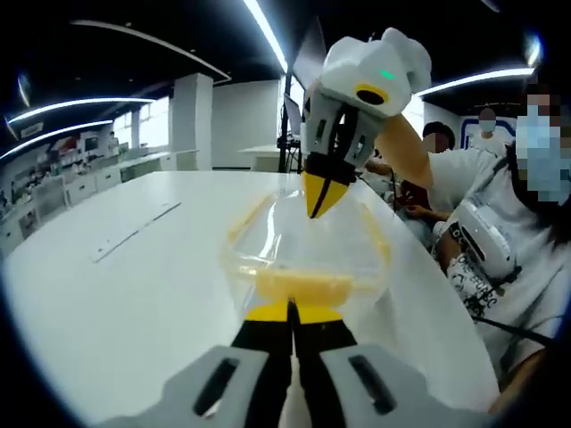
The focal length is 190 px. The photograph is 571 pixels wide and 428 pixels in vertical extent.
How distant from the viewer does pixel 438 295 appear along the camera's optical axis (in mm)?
173

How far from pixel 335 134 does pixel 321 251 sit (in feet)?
0.568

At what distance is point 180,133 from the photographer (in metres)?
3.589

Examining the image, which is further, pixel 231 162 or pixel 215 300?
pixel 231 162

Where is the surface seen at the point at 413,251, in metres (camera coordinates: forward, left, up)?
(0.274, -0.218, -0.068)

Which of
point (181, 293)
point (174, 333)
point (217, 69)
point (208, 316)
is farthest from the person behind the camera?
point (217, 69)

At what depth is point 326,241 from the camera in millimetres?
305

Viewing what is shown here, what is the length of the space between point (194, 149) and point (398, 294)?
4465 millimetres

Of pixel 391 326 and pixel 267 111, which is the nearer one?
pixel 391 326

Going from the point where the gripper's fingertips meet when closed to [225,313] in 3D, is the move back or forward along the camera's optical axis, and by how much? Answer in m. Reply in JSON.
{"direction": "forward", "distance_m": 0.040}

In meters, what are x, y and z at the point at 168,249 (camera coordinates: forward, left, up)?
(0.255, 0.196, -0.059)

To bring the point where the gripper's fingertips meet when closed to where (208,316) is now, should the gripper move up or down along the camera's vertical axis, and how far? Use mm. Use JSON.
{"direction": "down", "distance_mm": 55}

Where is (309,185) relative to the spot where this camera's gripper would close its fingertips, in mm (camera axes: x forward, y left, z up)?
(57, -22, 77)

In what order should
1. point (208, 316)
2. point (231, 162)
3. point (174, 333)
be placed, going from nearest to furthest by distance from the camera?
1. point (174, 333)
2. point (208, 316)
3. point (231, 162)

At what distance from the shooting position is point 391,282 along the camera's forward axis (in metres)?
0.210

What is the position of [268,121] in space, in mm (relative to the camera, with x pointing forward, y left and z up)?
(4418, 528, 2345)

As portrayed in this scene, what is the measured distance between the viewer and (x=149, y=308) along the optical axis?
14.7cm

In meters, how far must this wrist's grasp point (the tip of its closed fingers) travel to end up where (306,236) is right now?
0.196

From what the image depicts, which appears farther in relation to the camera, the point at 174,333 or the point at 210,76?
the point at 210,76

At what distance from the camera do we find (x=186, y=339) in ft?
0.413

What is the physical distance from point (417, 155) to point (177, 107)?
4.855 m

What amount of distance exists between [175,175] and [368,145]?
36.48 inches

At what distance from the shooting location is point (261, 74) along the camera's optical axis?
3.871 m

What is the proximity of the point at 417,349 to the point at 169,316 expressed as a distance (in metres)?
0.253

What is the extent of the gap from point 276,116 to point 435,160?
4.742 metres

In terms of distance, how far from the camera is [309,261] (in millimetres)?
249

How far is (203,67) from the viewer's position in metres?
2.956
